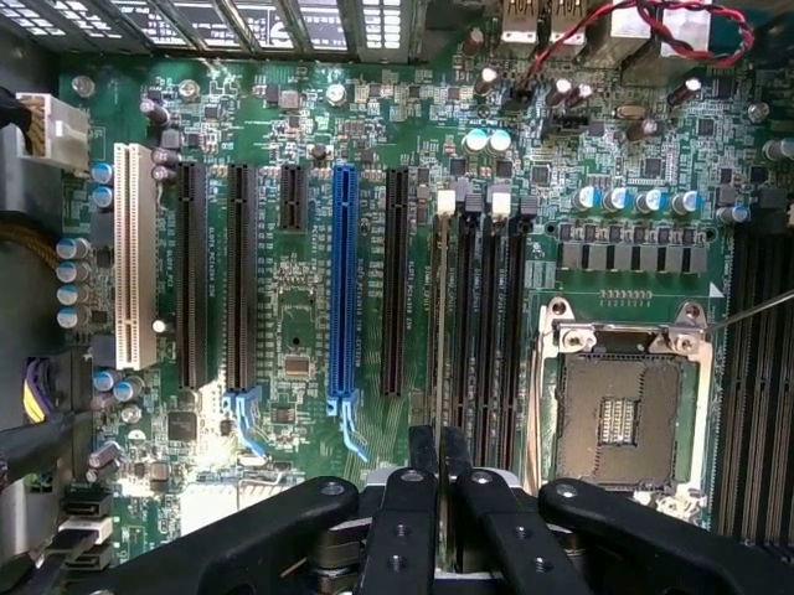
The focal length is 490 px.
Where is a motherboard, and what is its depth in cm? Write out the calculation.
Position in the image: (349, 254)
Edge pixels: (73, 310), (729, 271)
Apparent size = sqrt((729 - 73)**2 + (310 - 271)**2) = 657 px
Physical size ~ 26.6 cm
Depth = focal length * physical size / apparent size = 490 * 26.6 / 657 = 19.8 cm
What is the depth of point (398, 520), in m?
0.09
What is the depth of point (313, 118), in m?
0.19
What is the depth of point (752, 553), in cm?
7.9
